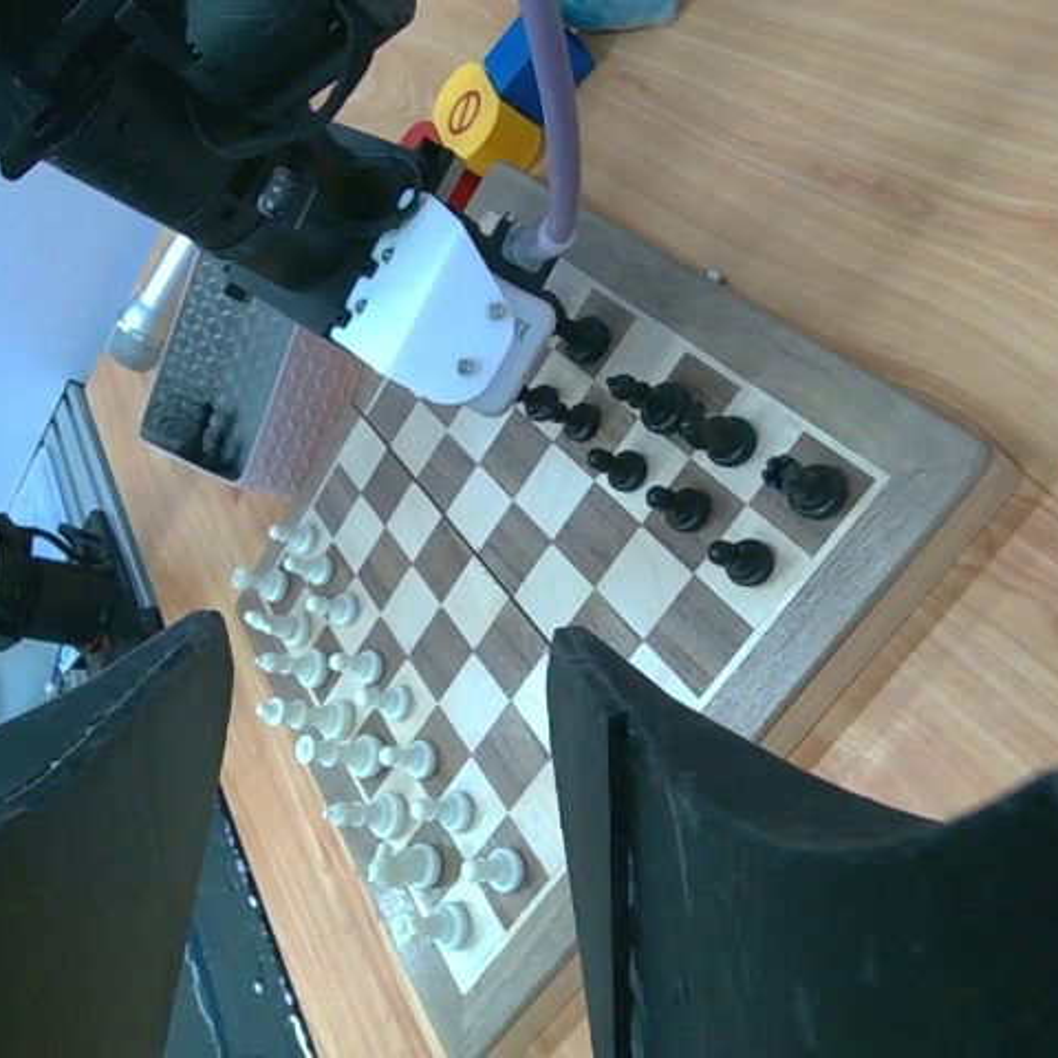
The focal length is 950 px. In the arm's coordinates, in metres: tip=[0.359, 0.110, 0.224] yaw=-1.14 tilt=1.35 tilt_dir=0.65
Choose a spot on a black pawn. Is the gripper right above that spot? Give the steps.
Black pawn: at (812, 486)
Where the gripper would land: (897, 762)
Gap right in the image: about 0.003 m
Gap up in the image: about 0.080 m
Image right, in the arm's axes = (cos(yaw), sin(yaw)) = (cos(-1.14), sin(-1.14)) = (0.418, -0.909)
Image up, in the arm's axes = (-sin(yaw), cos(yaw)) = (0.909, 0.418)
Move = gap right * image right + gap up * image up = 0.003 * (0.418, -0.909) + 0.080 * (0.909, 0.418) = (0.074, 0.031) m
New position = tip + move = (0.359, 0.110) + (0.074, 0.031) = (0.433, 0.141) m
Distance to move = sqrt(0.074^2 + 0.031^2) = 0.080 m
Lined up (within 0.02 m)? 0.080 >= 0.02, so no
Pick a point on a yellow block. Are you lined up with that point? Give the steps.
Yellow block: at (488, 133)
Where the gripper would land: (897, 762)
Gap right in the image: about -0.125 m
Gap up in the image: about 0.313 m
Image right, in the arm's axes = (cos(yaw), sin(yaw)) = (cos(-1.14), sin(-1.14)) = (0.418, -0.909)
Image up, in the arm's axes = (-sin(yaw), cos(yaw)) = (0.909, 0.418)
Move = gap right * image right + gap up * image up = -0.125 * (0.418, -0.909) + 0.313 * (0.909, 0.418) = (0.232, 0.244) m
New position = tip + move = (0.359, 0.110) + (0.232, 0.244) = (0.591, 0.354) m
Distance to move = sqrt(0.232^2 + 0.244^2) = 0.337 m
Lined up (within 0.02 m)? 0.337 >= 0.02, so no
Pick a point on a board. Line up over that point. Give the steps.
Board: at (488, 549)
Where the gripper would land: (897, 762)
Gap right in the image: about -0.143 m
Gap up in the image: about 0.102 m
Image right, in the arm's axes = (cos(yaw), sin(yaw)) = (cos(-1.14), sin(-1.14)) = (0.418, -0.909)
Image up, in the arm's axes = (-sin(yaw), cos(yaw)) = (0.909, 0.418)
Move = gap right * image right + gap up * image up = -0.143 * (0.418, -0.909) + 0.102 * (0.909, 0.418) = (0.033, 0.173) m
New position = tip + move = (0.359, 0.110) + (0.033, 0.173) = (0.392, 0.283) m
Distance to move = sqrt(0.033^2 + 0.173^2) = 0.176 m
Lined up to begin with (within 0.02 m)? 0.176 >= 0.02, so no
